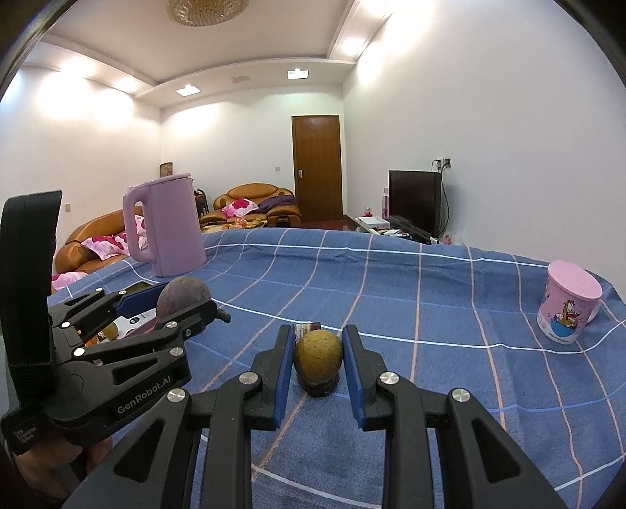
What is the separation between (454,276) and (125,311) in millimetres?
410

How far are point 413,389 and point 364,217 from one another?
2404mm

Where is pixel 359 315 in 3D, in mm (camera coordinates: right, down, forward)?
(57, 60, 305)

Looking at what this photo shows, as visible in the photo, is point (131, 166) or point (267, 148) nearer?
point (131, 166)

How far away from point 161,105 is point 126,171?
1790 millimetres

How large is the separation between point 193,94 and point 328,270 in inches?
190.20

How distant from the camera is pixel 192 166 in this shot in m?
3.794

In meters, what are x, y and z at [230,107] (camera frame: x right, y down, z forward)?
(-1.577, -2.996, 3.520)

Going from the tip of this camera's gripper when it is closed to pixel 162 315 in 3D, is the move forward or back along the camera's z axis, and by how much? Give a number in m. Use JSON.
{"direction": "forward", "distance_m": 0.020}

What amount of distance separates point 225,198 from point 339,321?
394.2 centimetres

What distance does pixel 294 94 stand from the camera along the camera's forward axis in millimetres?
3590

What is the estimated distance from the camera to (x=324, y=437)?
150mm

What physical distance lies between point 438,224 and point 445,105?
0.864m

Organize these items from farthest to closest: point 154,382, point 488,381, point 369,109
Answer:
point 369,109, point 488,381, point 154,382

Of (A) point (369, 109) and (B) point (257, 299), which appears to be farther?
(A) point (369, 109)

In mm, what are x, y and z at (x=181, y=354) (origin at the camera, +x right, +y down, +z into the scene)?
(-66, 41, 99)

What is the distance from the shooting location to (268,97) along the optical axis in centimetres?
354.8

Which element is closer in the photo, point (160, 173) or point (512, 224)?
point (512, 224)

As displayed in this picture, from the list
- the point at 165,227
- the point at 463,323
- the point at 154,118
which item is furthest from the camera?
the point at 154,118

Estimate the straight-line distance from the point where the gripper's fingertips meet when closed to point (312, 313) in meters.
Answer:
0.187

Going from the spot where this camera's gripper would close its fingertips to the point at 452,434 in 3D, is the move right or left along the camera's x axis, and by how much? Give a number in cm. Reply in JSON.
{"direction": "right", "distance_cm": 4.1}

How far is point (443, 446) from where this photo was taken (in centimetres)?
5.4

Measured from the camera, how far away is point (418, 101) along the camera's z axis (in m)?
1.500

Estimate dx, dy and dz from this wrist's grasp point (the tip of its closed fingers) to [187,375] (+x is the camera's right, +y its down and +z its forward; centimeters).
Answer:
(-6.6, 1.7, -2.8)

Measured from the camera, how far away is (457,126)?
1.140 m

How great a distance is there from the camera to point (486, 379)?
171 mm

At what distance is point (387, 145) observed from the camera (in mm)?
2313
